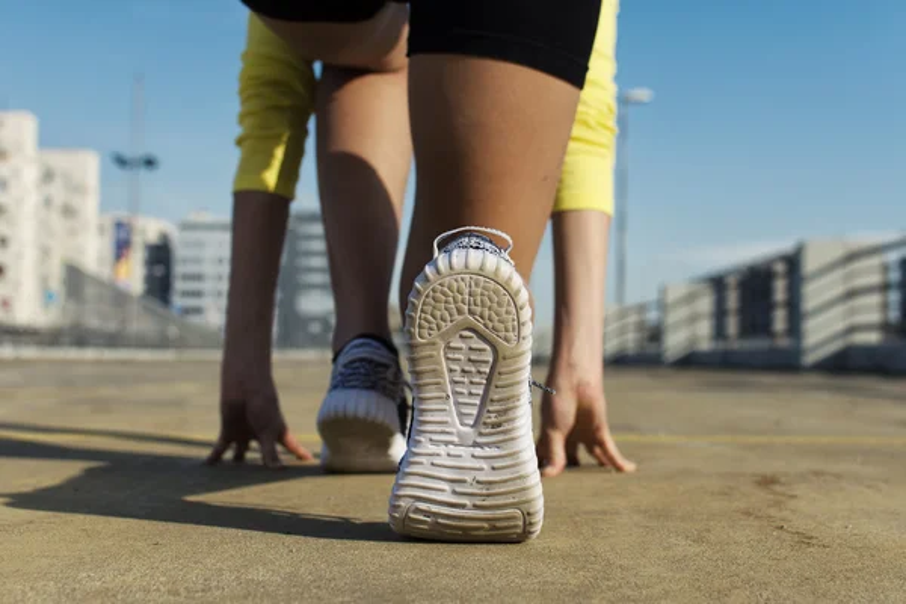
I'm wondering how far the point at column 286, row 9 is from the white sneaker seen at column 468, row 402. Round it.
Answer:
0.5 m.
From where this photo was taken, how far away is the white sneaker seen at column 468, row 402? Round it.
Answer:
1.1 m.
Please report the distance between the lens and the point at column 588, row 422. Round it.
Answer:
1.6 m.
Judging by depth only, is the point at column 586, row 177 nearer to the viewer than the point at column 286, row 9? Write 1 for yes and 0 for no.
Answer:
0
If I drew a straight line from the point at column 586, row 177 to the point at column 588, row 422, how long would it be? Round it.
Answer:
0.3 m.
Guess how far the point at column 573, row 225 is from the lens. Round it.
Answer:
1.6 m.
